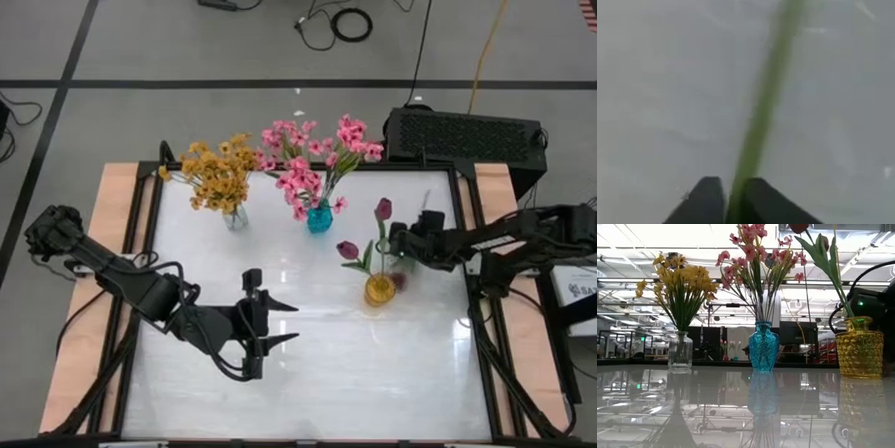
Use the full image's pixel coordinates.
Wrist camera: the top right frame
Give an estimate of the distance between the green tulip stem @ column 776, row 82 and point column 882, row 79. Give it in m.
0.029 m
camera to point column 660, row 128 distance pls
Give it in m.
0.123 m
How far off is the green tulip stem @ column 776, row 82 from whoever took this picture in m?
0.132 m
